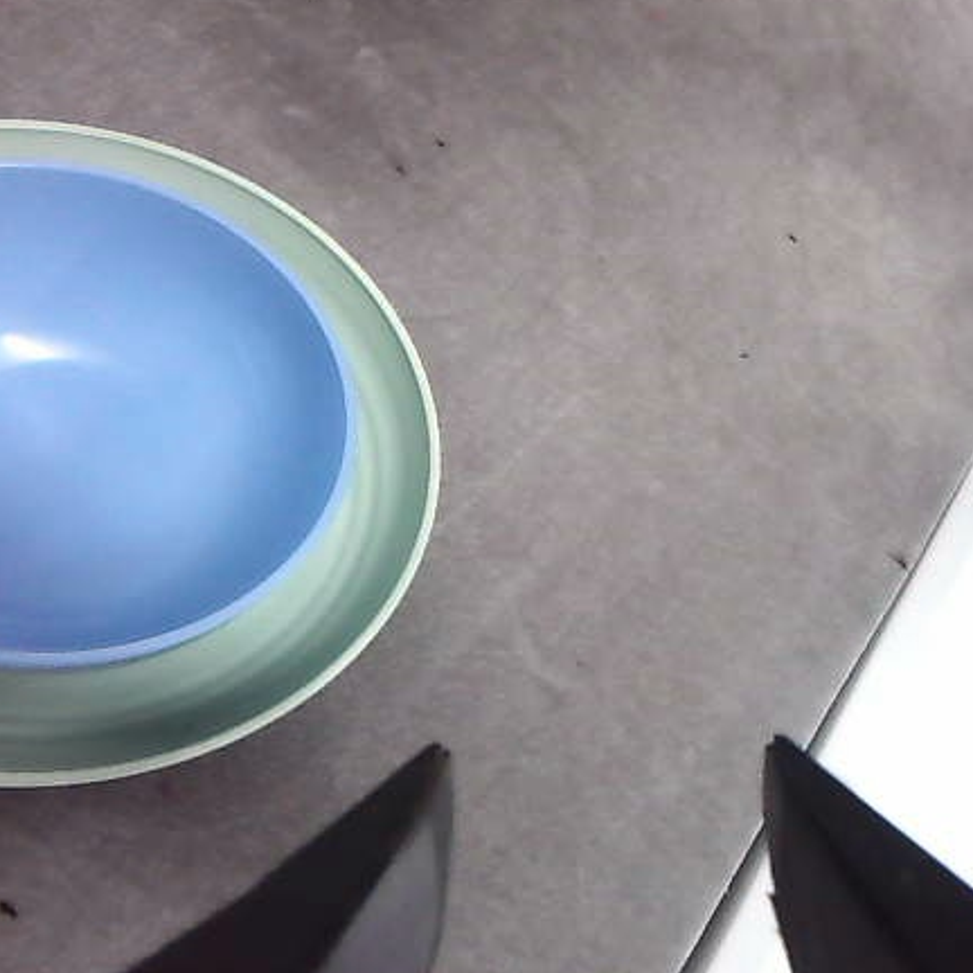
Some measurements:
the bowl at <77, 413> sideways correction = Left by 15.6 cm.
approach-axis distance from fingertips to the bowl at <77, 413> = 18.7 cm.
